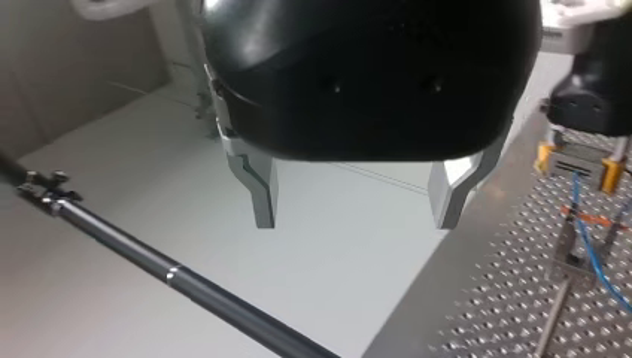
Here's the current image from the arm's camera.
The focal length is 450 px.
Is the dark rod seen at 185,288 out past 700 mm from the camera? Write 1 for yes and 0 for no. 0
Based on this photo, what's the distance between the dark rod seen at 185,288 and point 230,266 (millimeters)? 939 mm
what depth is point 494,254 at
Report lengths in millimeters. 504 mm
